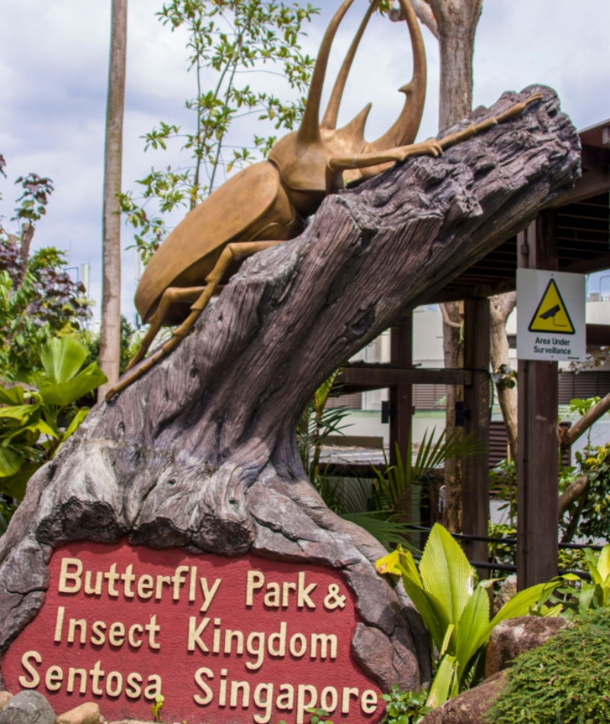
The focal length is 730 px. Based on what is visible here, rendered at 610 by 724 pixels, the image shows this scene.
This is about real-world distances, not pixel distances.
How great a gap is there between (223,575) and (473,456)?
3558 millimetres

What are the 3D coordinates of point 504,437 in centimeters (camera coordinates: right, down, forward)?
(430, 163, 1579)

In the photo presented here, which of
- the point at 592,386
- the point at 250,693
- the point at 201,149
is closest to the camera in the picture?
the point at 250,693

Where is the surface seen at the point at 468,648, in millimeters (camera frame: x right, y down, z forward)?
(773, 1356, 3461)

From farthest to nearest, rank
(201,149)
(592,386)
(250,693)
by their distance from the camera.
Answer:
(592,386)
(201,149)
(250,693)

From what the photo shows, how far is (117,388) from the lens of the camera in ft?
13.2

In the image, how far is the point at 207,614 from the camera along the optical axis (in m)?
3.58

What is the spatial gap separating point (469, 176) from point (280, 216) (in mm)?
1014

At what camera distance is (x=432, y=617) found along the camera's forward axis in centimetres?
355

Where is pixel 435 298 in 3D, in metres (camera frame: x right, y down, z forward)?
(1.23, -0.60, 6.91)

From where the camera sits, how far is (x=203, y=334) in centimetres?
382

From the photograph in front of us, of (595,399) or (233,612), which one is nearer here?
(233,612)

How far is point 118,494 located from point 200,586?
61cm

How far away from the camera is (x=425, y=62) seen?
12.5 ft

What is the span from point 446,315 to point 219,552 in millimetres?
5296

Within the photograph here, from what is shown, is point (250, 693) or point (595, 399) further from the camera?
point (595, 399)

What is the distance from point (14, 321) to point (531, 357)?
586cm

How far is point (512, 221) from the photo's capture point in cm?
397

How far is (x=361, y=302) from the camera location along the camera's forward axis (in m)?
3.73

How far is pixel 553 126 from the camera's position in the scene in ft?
12.8

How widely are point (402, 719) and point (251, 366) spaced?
1.81 m

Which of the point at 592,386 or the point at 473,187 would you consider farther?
the point at 592,386

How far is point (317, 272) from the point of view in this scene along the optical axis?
362 cm
